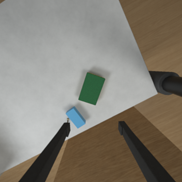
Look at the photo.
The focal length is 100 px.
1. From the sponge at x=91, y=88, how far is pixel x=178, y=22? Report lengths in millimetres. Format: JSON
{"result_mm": 1396}
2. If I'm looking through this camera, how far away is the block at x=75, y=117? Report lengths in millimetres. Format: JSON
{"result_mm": 405}
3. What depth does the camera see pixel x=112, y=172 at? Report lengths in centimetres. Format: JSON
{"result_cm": 59.0}
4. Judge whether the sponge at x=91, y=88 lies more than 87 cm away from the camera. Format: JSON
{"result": false}
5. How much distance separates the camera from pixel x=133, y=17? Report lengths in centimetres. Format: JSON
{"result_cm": 107.8}
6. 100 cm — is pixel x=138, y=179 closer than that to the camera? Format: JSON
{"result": true}
